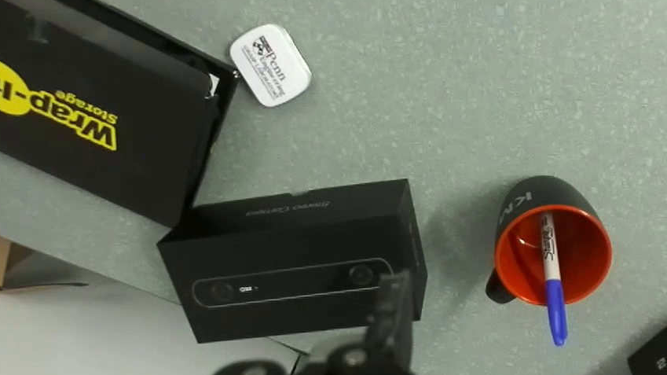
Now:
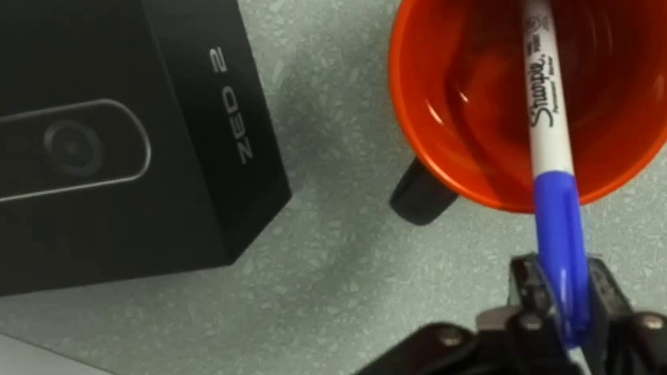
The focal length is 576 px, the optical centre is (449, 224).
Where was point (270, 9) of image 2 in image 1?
[425, 192]
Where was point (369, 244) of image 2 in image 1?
[464, 297]
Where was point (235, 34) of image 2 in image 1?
[413, 210]
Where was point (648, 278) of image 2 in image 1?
[606, 315]
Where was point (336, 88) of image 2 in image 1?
[453, 226]
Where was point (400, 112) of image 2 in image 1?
[499, 270]
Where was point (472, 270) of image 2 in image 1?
[516, 310]
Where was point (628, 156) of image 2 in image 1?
[588, 284]
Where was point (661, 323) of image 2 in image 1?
on the gripper
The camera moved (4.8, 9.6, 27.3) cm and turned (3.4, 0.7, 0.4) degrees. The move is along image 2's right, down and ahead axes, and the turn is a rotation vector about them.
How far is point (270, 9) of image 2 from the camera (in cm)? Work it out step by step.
In image 1: (425, 192)
Lens distortion: small
Without the rotation = (425, 192) rotated by (-3.4, -0.7, -0.4) degrees = (418, 226)
Shift in y = 226 − 9 = 217 px
Pixels from centre = 226 − 224 = 2 px
Depth = (focal length × move down − pixels from centre × move ahead) ÷ shift = (576 × 9.6 − 2 × 27.3) ÷ 217 = (5529.6 − 54.6) ÷ 217 = 5475 ÷ 217 = 25.2 cm
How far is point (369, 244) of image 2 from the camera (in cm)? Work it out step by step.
In image 1: (464, 297)
Lens distortion: small
Without the rotation = (464, 297) rotated by (-3.4, -0.7, -0.4) degrees = (458, 332)
Shift in x = 458 − 369 = 89 px
Pixels from centre = 458 − 449 = 9 px
Depth = (focal length × move right − pixels from centre × move ahead) ÷ shift = (576 × 4.8 − 9 × 27.3) ÷ 89 = (2764.8 − 245.7) ÷ 89 = 2519.1 ÷ 89 = 28.3 cm
